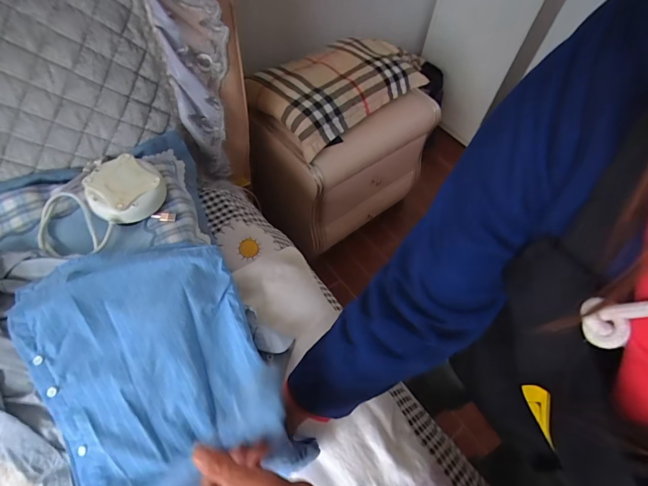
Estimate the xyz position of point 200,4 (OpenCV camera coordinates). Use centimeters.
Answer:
(-22.3, -43.1, 66.1)

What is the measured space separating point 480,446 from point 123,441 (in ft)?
3.03

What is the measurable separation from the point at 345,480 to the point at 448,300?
0.31 meters

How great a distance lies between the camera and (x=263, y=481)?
30.1 cm

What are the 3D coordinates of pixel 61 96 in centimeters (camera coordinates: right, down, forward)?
(-43.6, -24.2, 60.7)

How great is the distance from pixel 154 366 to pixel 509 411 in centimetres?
51.8

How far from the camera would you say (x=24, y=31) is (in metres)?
0.55

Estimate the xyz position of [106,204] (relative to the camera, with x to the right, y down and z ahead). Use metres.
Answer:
(-0.346, -0.062, 0.583)

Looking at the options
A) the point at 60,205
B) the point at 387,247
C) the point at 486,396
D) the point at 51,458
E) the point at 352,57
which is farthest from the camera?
the point at 387,247

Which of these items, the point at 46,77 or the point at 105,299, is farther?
the point at 46,77

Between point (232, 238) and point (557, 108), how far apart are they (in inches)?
23.61

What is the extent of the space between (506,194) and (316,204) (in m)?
0.82

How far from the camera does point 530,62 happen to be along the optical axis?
133.4cm

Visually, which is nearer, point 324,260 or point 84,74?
point 84,74

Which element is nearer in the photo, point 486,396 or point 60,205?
point 486,396

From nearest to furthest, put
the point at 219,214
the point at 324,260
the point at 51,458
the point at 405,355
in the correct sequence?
the point at 405,355, the point at 51,458, the point at 219,214, the point at 324,260

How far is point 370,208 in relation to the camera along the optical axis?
51.12 inches

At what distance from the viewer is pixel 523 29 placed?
2.32m

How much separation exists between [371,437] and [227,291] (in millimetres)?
294

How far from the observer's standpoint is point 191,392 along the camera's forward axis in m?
0.50

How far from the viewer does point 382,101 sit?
42.07 inches

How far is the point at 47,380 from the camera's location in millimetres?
466

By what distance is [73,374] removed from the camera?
1.561 ft
